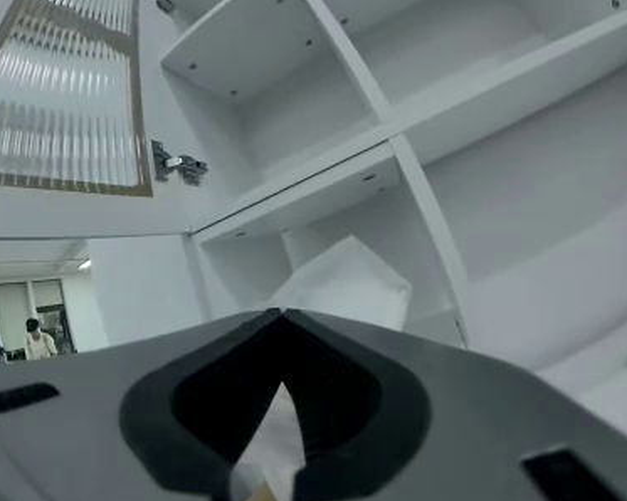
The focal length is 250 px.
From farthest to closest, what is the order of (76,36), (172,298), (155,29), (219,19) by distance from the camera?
(172,298) > (155,29) > (219,19) > (76,36)

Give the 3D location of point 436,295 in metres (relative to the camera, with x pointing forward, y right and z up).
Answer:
(0.449, 0.219, -0.085)

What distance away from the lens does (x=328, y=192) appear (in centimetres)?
27.6

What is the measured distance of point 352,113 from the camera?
456mm

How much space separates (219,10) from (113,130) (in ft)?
0.85

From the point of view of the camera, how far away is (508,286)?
1.355 feet

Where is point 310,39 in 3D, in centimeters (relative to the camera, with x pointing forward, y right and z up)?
(40.1, 0.4, 41.9)

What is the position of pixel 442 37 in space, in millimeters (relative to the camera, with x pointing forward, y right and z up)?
(369, 274, 400)

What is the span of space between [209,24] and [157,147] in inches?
9.16

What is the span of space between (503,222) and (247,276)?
44.1 cm

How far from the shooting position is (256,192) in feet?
0.89

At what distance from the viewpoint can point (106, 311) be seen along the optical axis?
1.02m

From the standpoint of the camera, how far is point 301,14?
0.33 metres

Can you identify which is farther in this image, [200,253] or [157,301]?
[157,301]

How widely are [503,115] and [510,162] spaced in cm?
13.3

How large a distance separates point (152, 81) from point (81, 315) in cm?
652.4

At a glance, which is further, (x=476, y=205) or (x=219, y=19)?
(x=476, y=205)

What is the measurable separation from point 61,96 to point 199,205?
232 mm

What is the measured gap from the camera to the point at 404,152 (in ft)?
0.71

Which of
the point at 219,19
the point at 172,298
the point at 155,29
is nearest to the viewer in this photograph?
the point at 219,19

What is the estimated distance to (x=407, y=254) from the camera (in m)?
0.46

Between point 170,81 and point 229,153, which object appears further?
point 229,153

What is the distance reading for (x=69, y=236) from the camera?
174 millimetres
